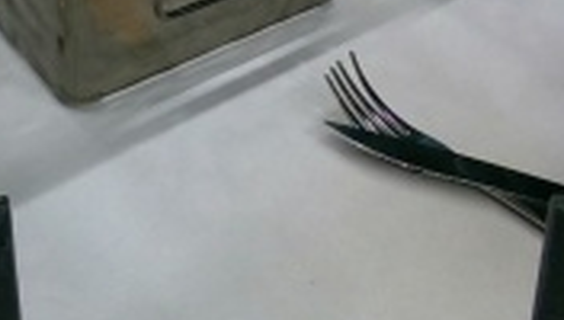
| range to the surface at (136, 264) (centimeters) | 22.0 |
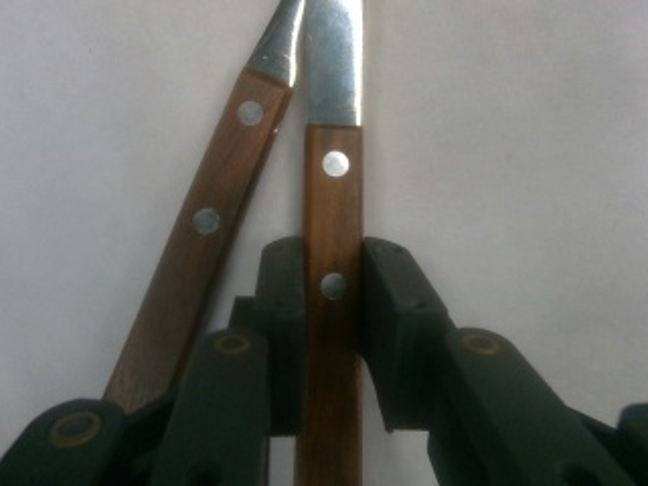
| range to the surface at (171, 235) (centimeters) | 9.4 |
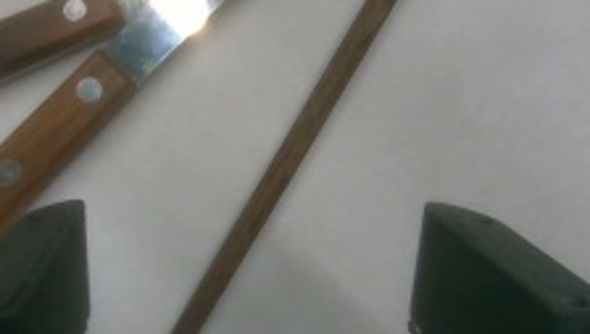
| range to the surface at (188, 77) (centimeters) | 14.9 |
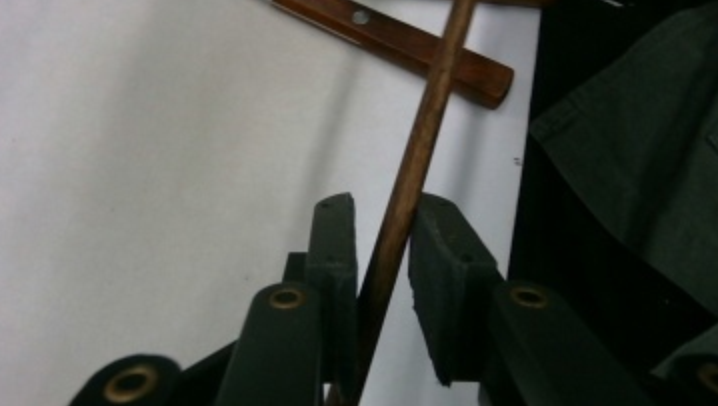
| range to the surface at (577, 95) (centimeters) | 22.3 |
